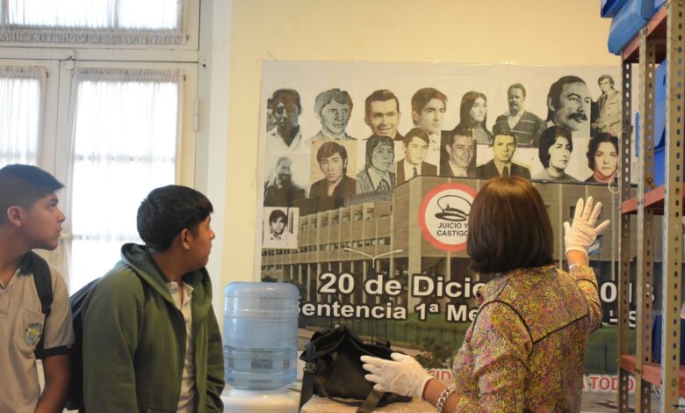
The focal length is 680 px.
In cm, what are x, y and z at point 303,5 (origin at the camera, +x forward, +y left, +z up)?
(413, 24, 121)

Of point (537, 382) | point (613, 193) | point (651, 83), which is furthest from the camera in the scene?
point (613, 193)

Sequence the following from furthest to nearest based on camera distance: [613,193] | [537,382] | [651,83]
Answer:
1. [613,193]
2. [651,83]
3. [537,382]

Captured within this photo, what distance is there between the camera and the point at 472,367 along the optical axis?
1.82 metres

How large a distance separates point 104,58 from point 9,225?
2515mm

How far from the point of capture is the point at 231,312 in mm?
4125

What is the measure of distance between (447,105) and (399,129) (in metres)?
0.32

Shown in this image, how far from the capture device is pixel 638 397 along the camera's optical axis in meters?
2.12

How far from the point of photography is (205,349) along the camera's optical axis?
240cm

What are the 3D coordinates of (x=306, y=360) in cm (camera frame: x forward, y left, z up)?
(320, 17, -72)

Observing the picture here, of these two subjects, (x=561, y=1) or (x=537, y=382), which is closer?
(x=537, y=382)

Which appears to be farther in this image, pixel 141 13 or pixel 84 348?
pixel 141 13

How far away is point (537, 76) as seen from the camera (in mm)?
4023

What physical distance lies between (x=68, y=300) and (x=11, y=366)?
26cm

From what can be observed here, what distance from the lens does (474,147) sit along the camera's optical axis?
4.01 metres

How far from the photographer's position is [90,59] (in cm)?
441

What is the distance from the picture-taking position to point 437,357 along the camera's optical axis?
3.96 meters

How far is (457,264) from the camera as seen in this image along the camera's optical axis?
3.99m

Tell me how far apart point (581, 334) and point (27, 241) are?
1694mm

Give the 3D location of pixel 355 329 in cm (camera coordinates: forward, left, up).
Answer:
(398, -7, -72)

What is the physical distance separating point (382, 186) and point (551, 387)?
234 centimetres

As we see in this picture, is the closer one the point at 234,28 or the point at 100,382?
the point at 100,382

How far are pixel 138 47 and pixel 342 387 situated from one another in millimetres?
2610
